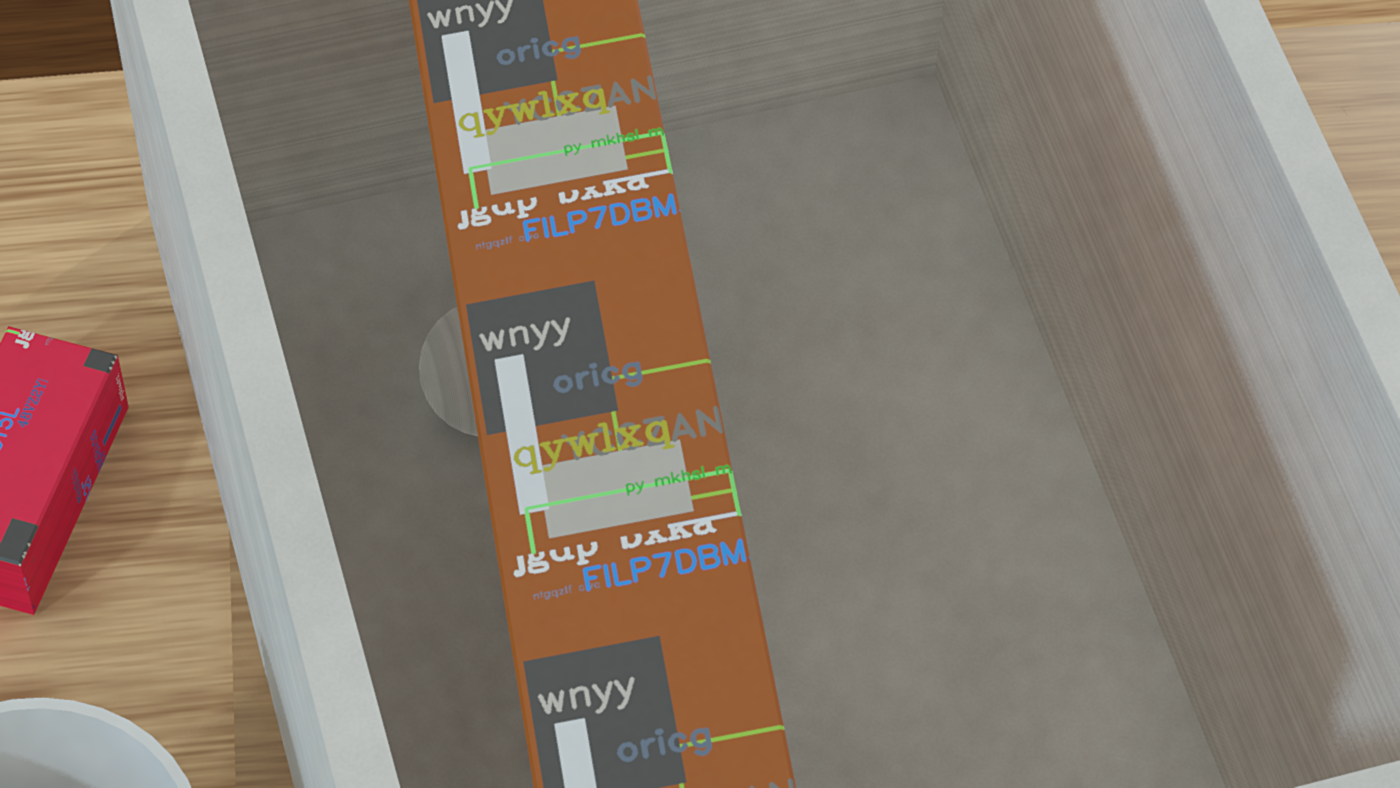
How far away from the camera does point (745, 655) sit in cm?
73.9

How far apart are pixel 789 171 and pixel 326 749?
0.40m

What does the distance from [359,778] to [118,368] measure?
12.42 inches

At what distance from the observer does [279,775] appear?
3.186 ft

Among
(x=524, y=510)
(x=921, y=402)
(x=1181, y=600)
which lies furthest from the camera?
(x=921, y=402)

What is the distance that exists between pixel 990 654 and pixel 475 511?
153 millimetres

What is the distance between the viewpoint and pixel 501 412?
773 mm

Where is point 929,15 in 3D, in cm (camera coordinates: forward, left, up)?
(108.2, -7.0, 11.6)

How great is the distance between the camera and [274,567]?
2.559 feet

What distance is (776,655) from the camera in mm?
995

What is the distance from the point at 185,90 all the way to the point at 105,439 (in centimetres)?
22.0

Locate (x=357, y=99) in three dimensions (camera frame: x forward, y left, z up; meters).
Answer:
(1.037, 0.101, 0.086)

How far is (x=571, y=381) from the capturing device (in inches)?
30.53

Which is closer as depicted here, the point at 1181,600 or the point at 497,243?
the point at 497,243

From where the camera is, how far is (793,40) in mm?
1073

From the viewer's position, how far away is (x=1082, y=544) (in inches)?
40.03

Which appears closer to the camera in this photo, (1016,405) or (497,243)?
(497,243)

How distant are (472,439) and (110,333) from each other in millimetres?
115

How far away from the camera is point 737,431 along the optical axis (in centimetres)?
103.5

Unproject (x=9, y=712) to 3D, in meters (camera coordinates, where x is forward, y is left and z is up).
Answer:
(0.886, 0.173, -0.080)

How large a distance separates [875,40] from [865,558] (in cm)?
17.2

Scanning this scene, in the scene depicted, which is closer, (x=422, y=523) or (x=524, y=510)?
(x=524, y=510)

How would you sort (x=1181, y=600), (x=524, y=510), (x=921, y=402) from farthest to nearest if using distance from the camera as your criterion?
(x=921, y=402) > (x=1181, y=600) > (x=524, y=510)
